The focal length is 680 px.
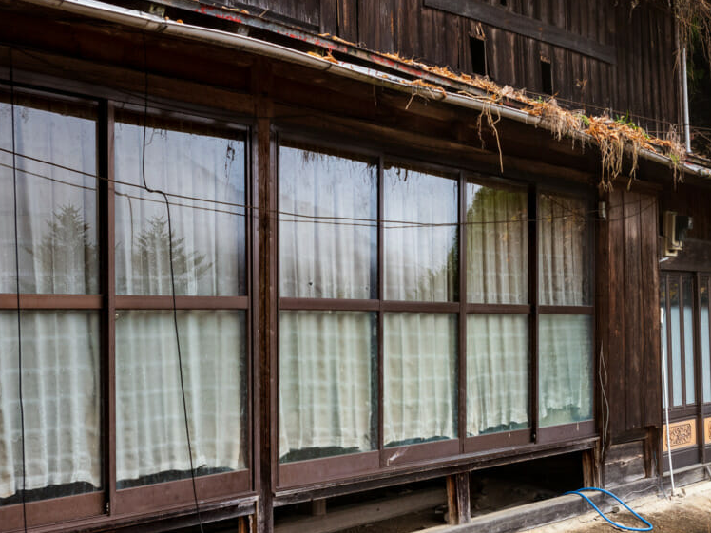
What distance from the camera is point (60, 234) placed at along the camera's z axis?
12.9ft

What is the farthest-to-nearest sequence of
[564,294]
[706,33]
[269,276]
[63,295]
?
[706,33]
[564,294]
[269,276]
[63,295]

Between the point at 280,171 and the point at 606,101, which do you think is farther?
the point at 606,101

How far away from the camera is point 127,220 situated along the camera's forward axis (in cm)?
415

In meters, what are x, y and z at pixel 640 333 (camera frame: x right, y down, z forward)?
(3.04, 0.72, 6.99)

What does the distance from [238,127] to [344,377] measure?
1.88 metres

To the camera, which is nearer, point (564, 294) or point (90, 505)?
point (90, 505)

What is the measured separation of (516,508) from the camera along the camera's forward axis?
6.06 metres

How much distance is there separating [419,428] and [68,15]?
363 centimetres

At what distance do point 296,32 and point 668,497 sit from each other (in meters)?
6.40

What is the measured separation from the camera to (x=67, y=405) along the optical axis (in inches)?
152

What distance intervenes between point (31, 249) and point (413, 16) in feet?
12.3

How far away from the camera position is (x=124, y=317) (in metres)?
4.08

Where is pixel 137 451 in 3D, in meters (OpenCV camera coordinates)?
(-1.25, 1.08, 4.06)

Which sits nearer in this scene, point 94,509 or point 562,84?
point 94,509

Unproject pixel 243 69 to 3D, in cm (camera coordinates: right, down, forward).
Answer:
(-71, -127, 459)

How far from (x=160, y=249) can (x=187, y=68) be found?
1118 millimetres

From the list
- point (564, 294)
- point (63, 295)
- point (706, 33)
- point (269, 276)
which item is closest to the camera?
point (63, 295)

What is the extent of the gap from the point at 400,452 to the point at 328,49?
117 inches

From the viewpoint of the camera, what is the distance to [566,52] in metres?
7.22

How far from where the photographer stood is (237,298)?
4.47 meters

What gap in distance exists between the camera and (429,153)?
18.4 ft

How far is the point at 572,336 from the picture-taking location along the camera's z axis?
261 inches
